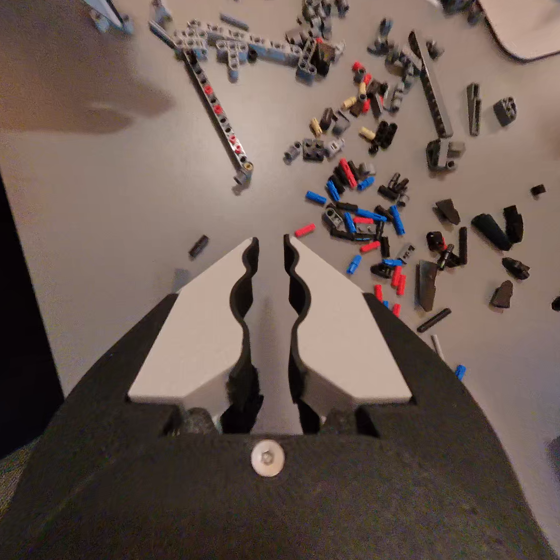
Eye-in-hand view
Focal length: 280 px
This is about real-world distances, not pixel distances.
The Euclidean distance from point (x=27, y=34) to point (x=176, y=515) measures 28.5 centimeters.
distance from point (x=177, y=258) to point (x=199, y=331) is roughly 11.6 centimeters
Relative to the camera, point (x=177, y=258) sits at a depth of 18.2 centimeters.
Point (x=176, y=515) appears at a camera distance of 4.4 centimeters.
Taking depth into account, point (x=415, y=276) and point (x=354, y=329) are 16.2 centimeters apart.
The depth of point (x=415, y=276) exceeds that of point (x=199, y=331) by 14.0 centimeters.
The depth of point (x=354, y=329) is 8.2 centimeters.
